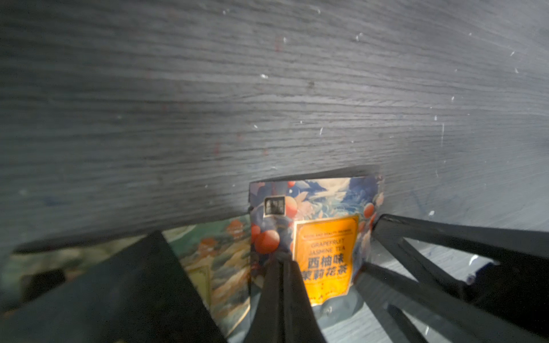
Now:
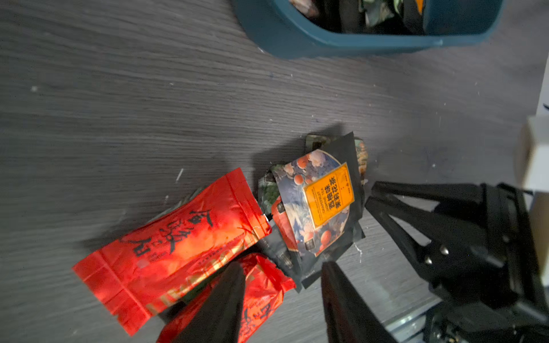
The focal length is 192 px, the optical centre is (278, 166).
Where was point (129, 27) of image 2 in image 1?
out of view
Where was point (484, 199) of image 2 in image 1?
moved
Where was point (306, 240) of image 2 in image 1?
moved
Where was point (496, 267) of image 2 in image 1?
out of view
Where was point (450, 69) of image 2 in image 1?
[465, 22]
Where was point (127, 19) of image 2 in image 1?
out of view
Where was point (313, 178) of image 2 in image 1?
moved
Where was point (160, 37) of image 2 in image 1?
out of view
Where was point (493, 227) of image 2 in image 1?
out of view
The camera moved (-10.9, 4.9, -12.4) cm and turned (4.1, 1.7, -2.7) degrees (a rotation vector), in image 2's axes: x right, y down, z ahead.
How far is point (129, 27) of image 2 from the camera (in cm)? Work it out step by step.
Same point in image 1: out of view, so can't triangulate
Estimated depth ≈ 11.3 cm
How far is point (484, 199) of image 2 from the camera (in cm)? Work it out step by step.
Same point in image 1: it moved, so can't triangulate
Estimated depth ≈ 14.5 cm
